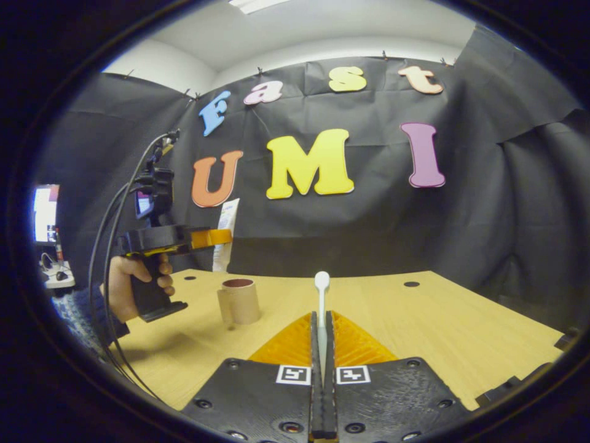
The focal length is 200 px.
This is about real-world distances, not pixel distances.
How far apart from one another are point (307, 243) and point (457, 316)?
574 mm

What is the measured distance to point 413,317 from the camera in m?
0.30

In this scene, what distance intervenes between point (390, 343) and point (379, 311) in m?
0.13

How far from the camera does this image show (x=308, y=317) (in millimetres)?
132

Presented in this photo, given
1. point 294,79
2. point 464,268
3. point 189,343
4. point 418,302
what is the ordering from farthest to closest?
point 294,79 > point 464,268 > point 418,302 > point 189,343

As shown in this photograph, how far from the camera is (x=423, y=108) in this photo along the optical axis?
576 millimetres

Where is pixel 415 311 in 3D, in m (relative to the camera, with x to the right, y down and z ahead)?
(0.251, 0.222, 0.321)

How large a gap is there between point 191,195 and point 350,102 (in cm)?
94.7

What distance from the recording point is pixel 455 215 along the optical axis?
524mm

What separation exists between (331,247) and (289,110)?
75.6cm

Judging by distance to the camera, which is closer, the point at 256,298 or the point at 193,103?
the point at 256,298

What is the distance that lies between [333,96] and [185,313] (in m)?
1.10

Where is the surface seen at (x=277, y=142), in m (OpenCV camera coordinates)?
(-0.089, -0.401, 0.817)

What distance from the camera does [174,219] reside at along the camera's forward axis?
3.194 feet

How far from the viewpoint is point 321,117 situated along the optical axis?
2.497 feet

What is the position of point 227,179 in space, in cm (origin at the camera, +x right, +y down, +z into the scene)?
(-32.8, -22.2, 87.9)

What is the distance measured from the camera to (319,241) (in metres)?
0.72

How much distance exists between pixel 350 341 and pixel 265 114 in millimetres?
1055

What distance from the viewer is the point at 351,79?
2.356ft

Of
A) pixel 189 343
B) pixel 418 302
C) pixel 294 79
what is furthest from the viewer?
pixel 294 79

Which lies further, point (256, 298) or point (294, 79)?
point (294, 79)

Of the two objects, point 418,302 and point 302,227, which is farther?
point 302,227

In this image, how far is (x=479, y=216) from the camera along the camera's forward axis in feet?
1.57
